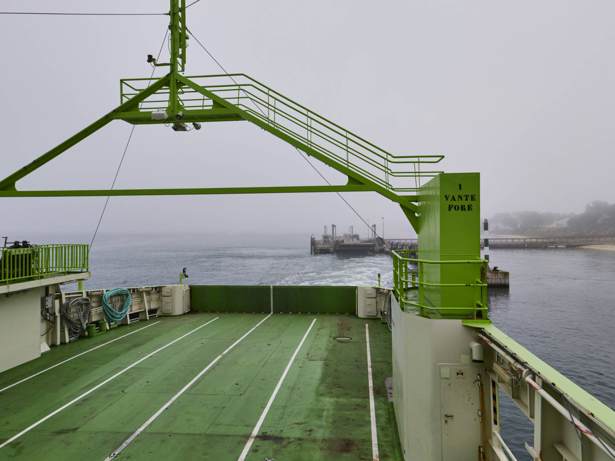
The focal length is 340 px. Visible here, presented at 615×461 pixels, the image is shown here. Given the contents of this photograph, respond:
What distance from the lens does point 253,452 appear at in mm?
6199

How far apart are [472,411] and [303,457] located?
299cm

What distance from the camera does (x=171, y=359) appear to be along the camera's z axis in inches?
432

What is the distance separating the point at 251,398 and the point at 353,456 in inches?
121

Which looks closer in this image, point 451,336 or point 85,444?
point 451,336

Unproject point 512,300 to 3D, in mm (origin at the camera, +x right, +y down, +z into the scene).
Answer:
(21987, 7490, 36625)

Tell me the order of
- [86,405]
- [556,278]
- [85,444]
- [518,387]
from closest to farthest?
1. [518,387]
2. [85,444]
3. [86,405]
4. [556,278]

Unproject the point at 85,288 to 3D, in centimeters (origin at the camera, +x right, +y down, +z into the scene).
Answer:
(-3200, 841, 4900)

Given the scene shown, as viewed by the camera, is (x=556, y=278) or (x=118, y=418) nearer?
(x=118, y=418)

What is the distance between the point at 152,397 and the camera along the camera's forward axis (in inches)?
329

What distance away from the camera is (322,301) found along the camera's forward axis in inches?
663

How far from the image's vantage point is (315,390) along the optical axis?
8.65m

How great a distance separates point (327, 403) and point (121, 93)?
10.9m

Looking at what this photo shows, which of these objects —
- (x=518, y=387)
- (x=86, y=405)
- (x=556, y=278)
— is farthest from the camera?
(x=556, y=278)

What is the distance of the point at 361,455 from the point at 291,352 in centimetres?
554

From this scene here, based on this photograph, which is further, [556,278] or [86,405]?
[556,278]

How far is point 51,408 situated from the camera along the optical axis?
782cm

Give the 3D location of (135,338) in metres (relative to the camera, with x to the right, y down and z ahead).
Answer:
(-6.70, 4.21, 13.27)

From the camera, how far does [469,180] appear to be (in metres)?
5.64

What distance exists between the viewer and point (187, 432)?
680 centimetres

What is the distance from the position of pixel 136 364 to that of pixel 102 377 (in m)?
1.09

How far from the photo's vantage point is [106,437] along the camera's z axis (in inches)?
262

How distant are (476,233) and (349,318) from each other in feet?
35.7
